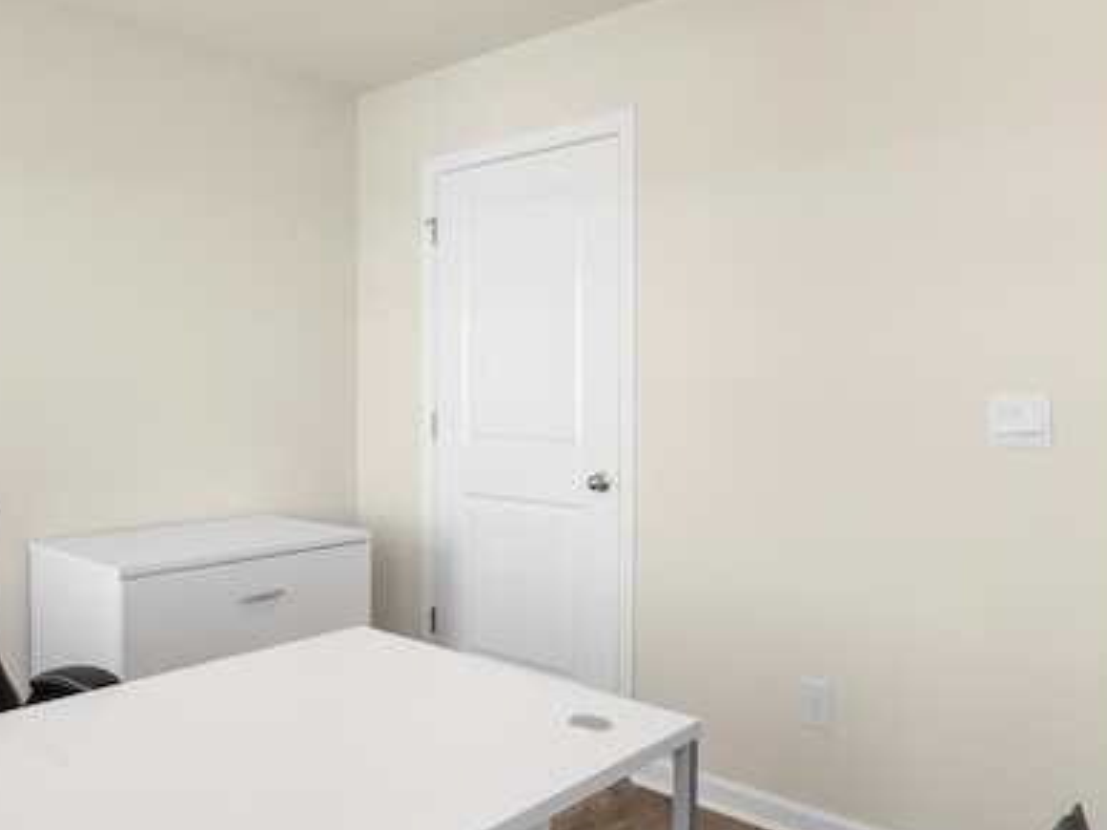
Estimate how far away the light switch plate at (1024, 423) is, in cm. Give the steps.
Edge pixels: (988, 420), (1052, 420)
Actual size ~ 14.5 cm
Size in pixels = 1052 - 988 = 64 px
Focal length ~ 960 px
Depth = focal length * actual size / size in pixels = 960 * 14.5 / 64 = 217.5 cm
